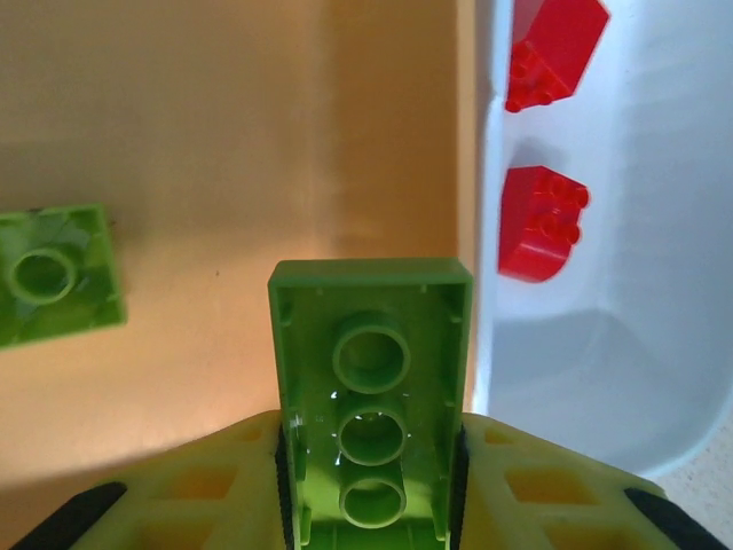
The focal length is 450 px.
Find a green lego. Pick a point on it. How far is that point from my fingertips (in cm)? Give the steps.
Where the fingertips would meet: pixel (372, 438), depth ≈ 9.3 cm
Green lego: pixel (370, 332), depth ≈ 7.5 cm
Forward = object depth − fingertip depth = 7.5 − 9.3 = -1.8 cm
Right of the fingertips ≈ -0.1 cm
Down from the fingertips ≈ -2.4 cm
Distance = √(forward² + right² + down²) = √((-1.8)² + (-0.1)² + (-2.4)²) = 3.0 cm
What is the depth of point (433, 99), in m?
0.12
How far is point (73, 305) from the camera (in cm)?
11.0
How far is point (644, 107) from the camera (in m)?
0.23
